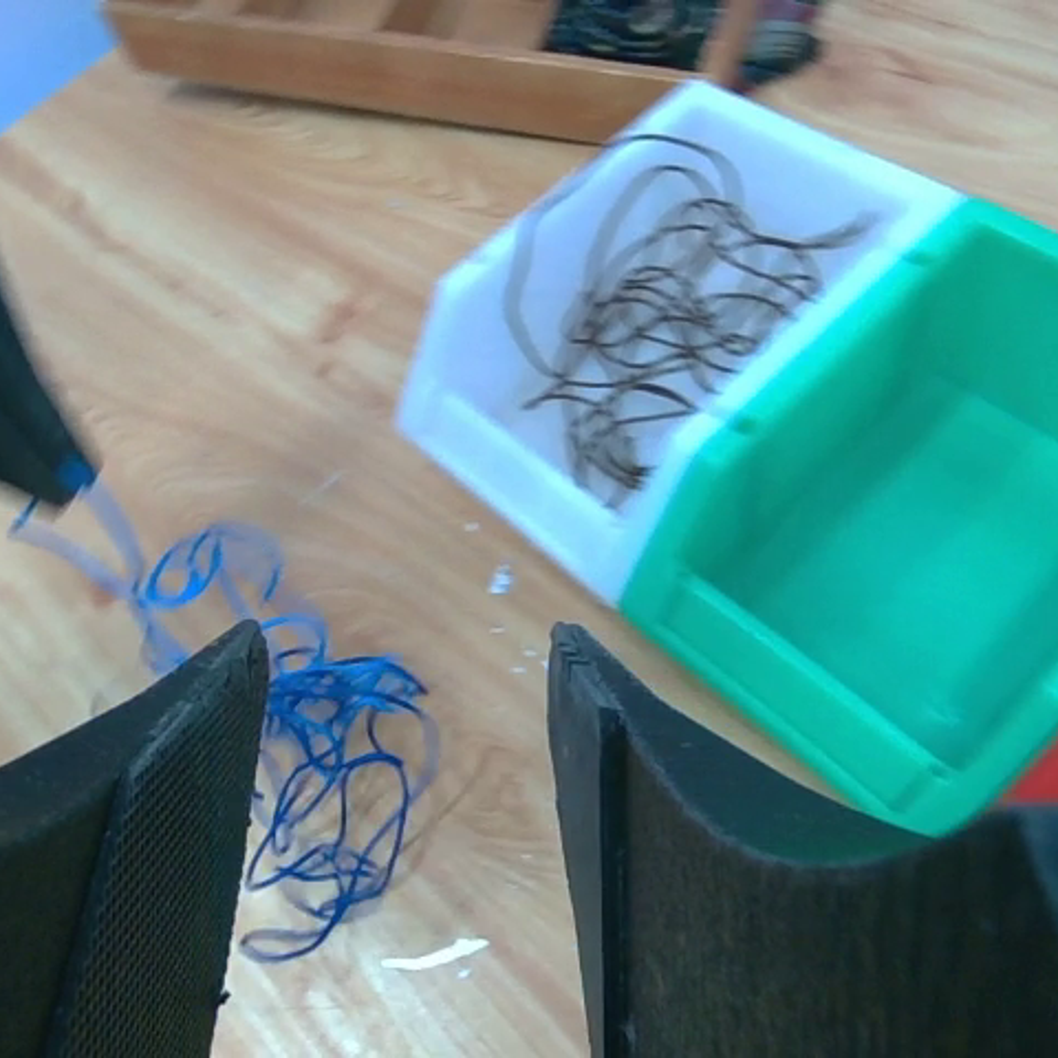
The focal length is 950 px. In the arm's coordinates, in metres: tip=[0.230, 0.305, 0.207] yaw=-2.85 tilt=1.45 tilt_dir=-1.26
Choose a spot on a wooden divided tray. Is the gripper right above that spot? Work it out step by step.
Wooden divided tray: at (439, 60)
Going straight down, the gripper lands at: (539, 903)
Error right in the image ≈ -0.025 m
Error up in the image ≈ 0.387 m
Image right, in the arm's axes = (cos(yaw), sin(yaw)) = (cos(-2.85), sin(-2.85)) = (-0.958, -0.287)
Image up, in the arm's axes = (-sin(yaw), cos(yaw)) = (0.287, -0.958)
Move = error right × image right + error up × image up = -0.025 × (-0.958, -0.287) + 0.387 × (0.287, -0.958) = (0.135, -0.364) m
Goal = tip + move = (0.230, 0.305) + (0.135, -0.364) = (0.365, -0.059) m
Distance to move = √(0.135² + (-0.364)²) = 0.388 m
Lined up (within 0.02 m)? 0.388 ≥ 0.02, so no
